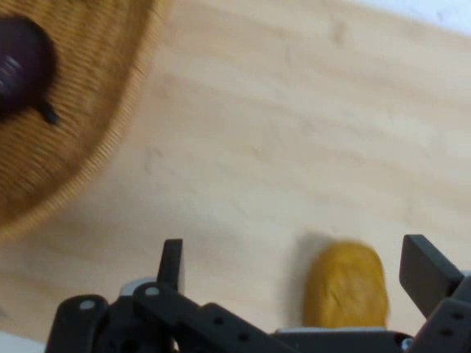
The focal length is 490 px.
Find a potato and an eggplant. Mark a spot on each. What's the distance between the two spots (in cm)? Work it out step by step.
Potato: at (346, 286), depth ≈ 35.1 cm
Eggplant: at (2, 70), depth ≈ 33.4 cm
Gap in the image plane ≈ 28.0 cm
Depth gap = 35.1 - 33.4 = 1.7 cm
Distance = √(gap in the image plane² + depth gap²) = √(28.0² + 1.7²) = 28.1 cm
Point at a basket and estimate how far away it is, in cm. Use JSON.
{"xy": [71, 155], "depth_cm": 39.2}
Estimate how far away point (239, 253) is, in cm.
38.4
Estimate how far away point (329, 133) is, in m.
0.41
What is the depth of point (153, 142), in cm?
40.3
